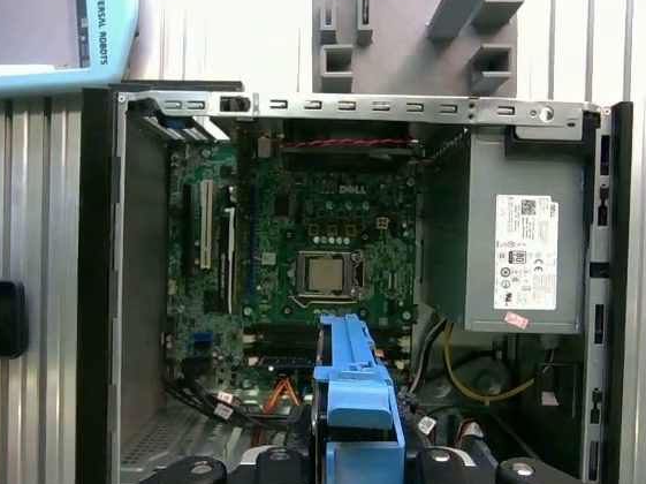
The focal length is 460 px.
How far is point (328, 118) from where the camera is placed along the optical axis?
0.29 meters

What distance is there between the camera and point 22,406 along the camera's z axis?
47.0cm

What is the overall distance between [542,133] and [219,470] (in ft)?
0.93

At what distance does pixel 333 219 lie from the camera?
0.45 m

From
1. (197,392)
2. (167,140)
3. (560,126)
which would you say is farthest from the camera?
(167,140)

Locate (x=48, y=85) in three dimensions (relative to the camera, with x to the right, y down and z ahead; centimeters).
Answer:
(-26.2, -14.9, 43.3)

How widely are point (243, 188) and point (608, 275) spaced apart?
11.23 inches

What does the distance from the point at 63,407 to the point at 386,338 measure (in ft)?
1.12

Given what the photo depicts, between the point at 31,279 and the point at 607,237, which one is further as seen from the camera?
the point at 31,279

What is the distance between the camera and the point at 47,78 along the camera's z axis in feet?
1.41

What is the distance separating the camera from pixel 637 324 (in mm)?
465

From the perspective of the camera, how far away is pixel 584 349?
30.4 cm

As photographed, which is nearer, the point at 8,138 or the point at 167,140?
the point at 167,140

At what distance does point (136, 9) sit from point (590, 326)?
1.541 ft

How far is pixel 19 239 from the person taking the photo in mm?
467

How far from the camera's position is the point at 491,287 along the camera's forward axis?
1.014ft

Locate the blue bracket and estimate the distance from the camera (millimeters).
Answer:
(358, 391), 134 millimeters

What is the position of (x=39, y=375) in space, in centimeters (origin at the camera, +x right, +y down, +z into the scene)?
(-29.5, 13.8, 46.9)
